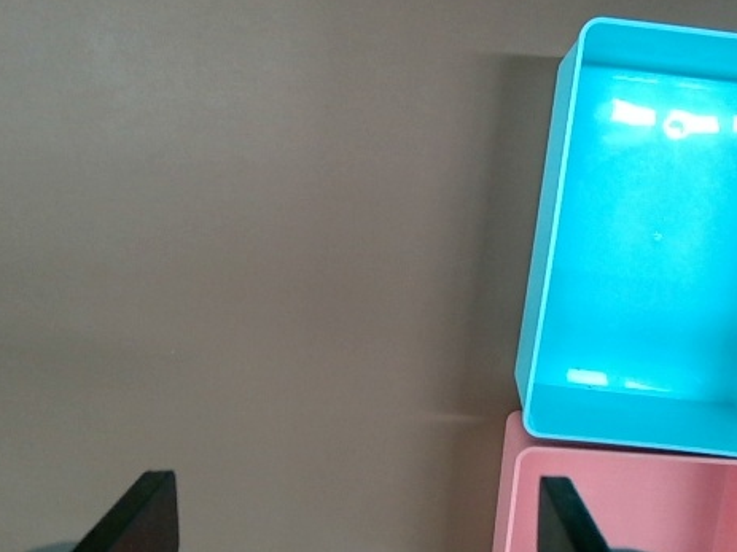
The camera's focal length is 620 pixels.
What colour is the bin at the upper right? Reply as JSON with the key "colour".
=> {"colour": "blue"}
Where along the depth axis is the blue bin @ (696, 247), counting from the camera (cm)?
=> 55.5
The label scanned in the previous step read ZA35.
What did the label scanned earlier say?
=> The scanned label read ZA35.
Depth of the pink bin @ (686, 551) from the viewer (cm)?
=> 60.0
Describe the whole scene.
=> A blue bin and a pink bin sit next to each other on the right side of a plain grey-brown surface, both running out of the frame. The left side of the surface is bare. Two dark gripper fingers show at the bottom edge.
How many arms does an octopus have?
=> Eight arms
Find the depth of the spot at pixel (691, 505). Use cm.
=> 59.2
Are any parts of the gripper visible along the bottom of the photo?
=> Yes, two dark fingers.
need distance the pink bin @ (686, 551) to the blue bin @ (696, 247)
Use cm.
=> 30.7
